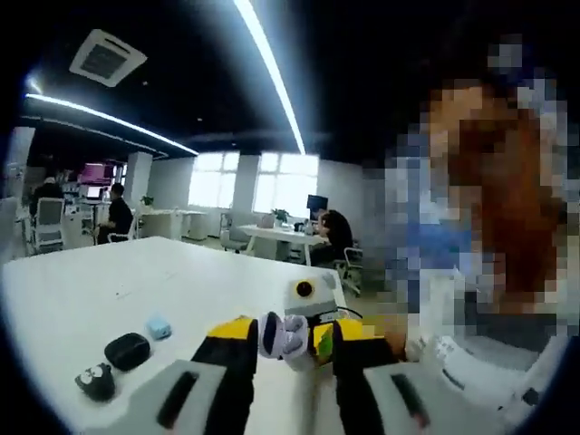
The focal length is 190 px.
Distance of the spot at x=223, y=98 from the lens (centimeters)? 234.0 centimeters
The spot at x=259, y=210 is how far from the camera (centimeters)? 472.0 centimeters
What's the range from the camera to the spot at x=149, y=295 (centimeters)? 38.0 centimeters
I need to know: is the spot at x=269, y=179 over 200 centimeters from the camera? Yep
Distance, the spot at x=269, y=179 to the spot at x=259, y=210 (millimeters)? 823 millimeters
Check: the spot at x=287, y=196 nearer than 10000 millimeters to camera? Yep
